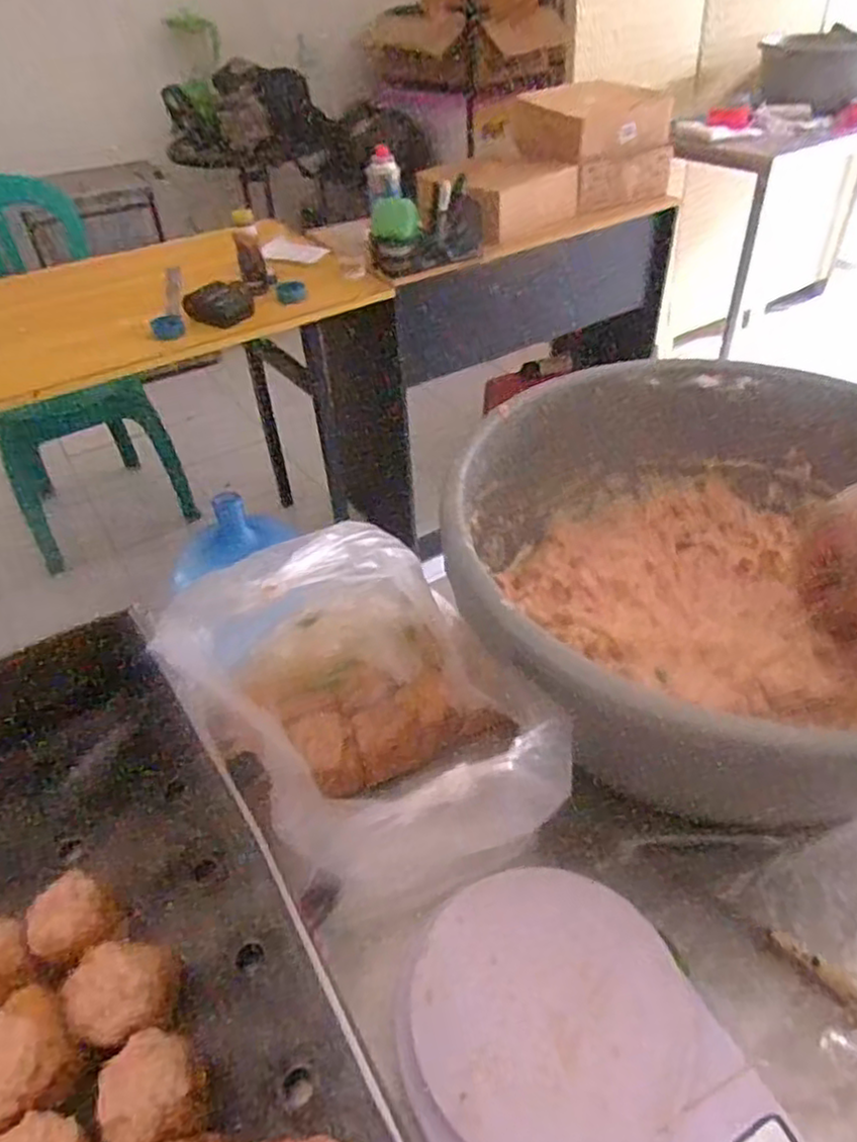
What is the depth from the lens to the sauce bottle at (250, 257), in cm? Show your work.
Opposite edges: (236, 209), (263, 294)
Actual span across the line of sight ~ 16.9 cm
Apparent span = sqrt((263 - 236)**2 + (294 - 209)**2) = 89 px
Focal length ~ 710 px
Distance from the camera = focal length * actual span / apparent span = 710 * 16.9 / 89 = 134.8 cm
